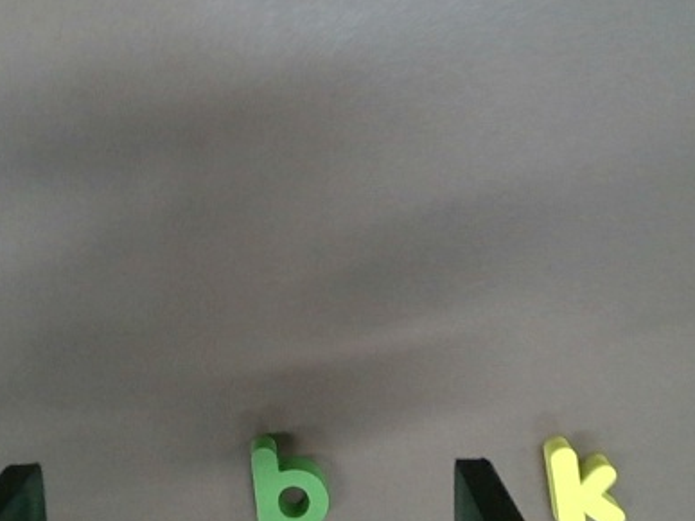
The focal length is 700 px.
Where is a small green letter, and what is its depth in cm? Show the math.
Location: (290, 489)
Edges: (255, 485), (324, 481)
Size in pixels = √((324 - 255)² + (485 - 481)²) = 69 px
Physical size ≈ 2.3 cm
Distance from the camera = focal length × physical size / size in pixels = 700 × 2.3 / 69 = 23.3 cm
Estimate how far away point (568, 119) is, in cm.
20.9
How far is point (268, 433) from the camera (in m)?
0.232
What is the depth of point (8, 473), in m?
0.140
